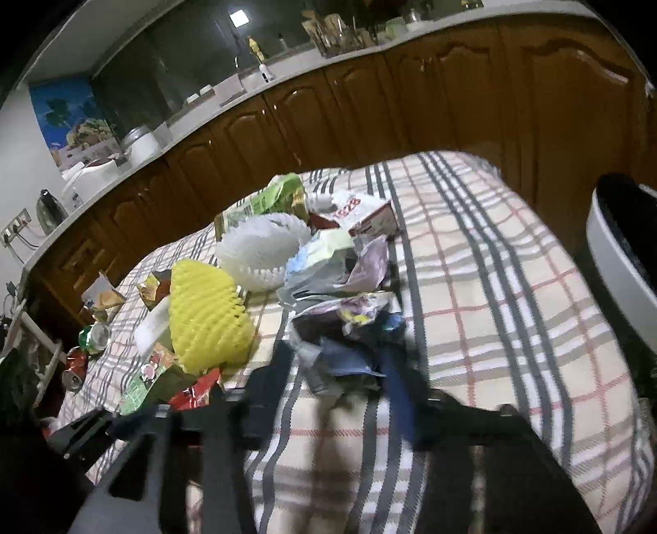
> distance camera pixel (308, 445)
Somewhere near 0.117 metres.
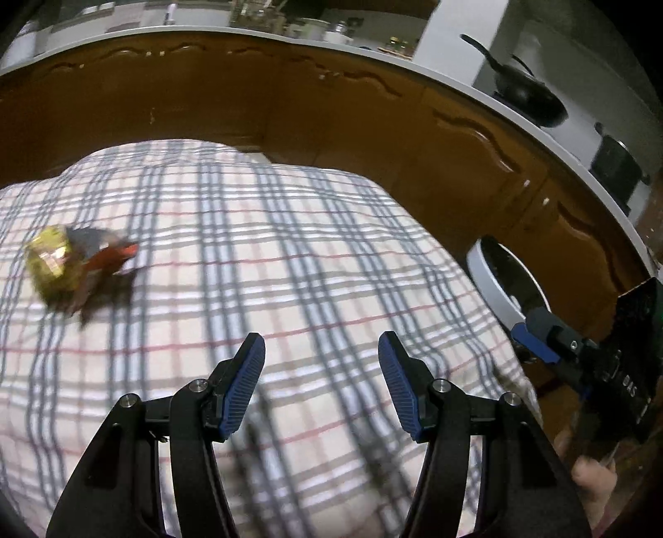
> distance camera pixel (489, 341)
Somewhere near 0.243 metres.
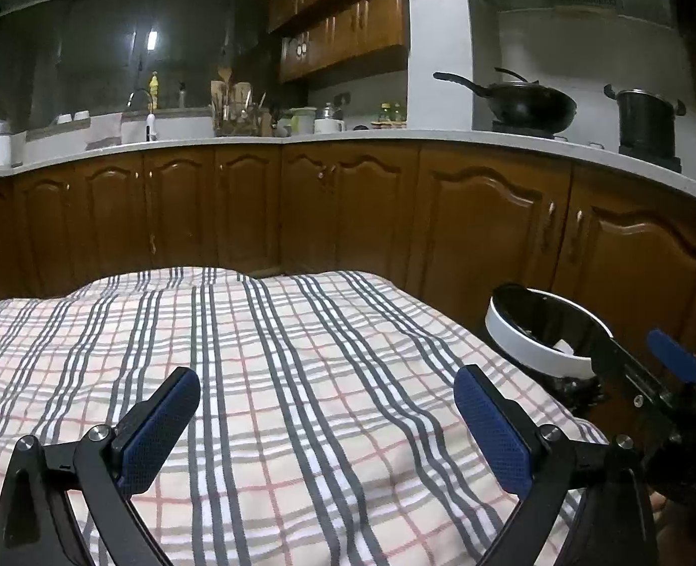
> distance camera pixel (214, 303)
Somewhere near 0.391 metres.
